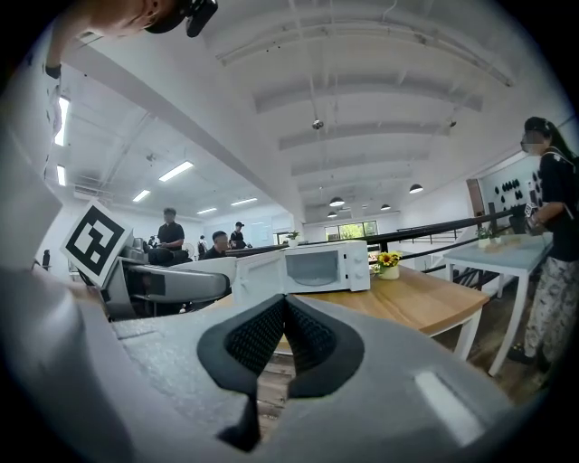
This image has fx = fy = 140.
[request] Report the depth value at the white microwave at (x=312, y=267). No need to be exact. Tell me briefly.
[reply] The camera is 0.9 meters from the white microwave at (x=312, y=267).
[request] Report the depth value at pixel (x=291, y=172). No need to be exact. Tell me briefly.
[reply] The camera is 4.5 meters from pixel (x=291, y=172).
[request] Report the depth value at pixel (x=403, y=287). No need to be exact. Tell me briefly.
[reply] The camera is 0.5 meters from pixel (x=403, y=287).
